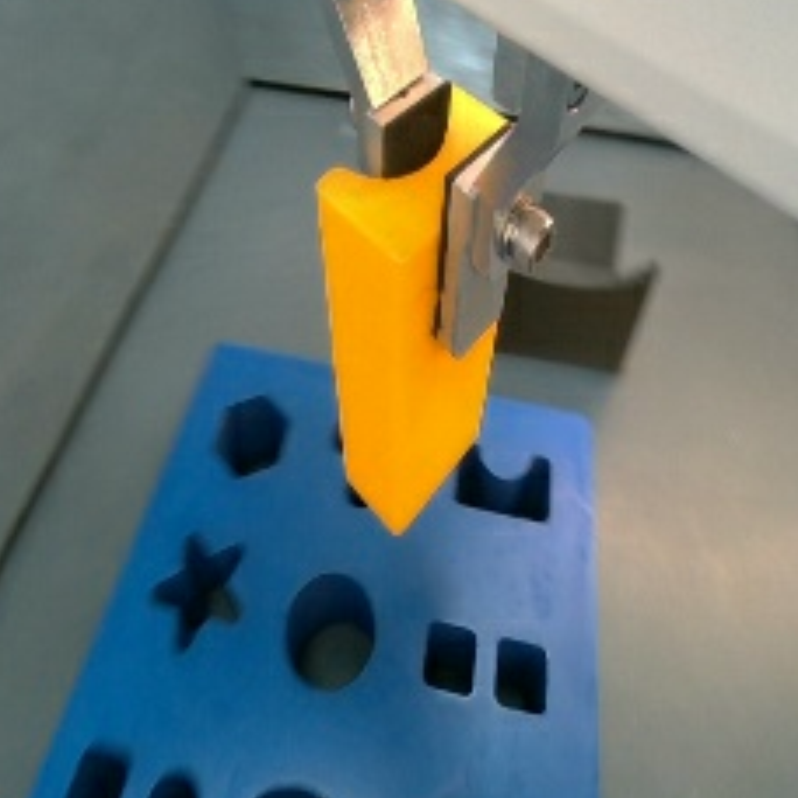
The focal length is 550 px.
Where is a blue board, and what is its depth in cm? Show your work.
Location: (264, 649)
Edge pixels: (117, 595), (593, 595)
Span in pixels = 593 − 117 = 476 px
Real span ≈ 22.8 cm
Depth = focal length × real span ÷ span in pixels = 550 × 22.8 ÷ 476 = 26.3 cm
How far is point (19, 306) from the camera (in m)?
0.326
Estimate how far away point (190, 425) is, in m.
0.307
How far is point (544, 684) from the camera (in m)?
0.247
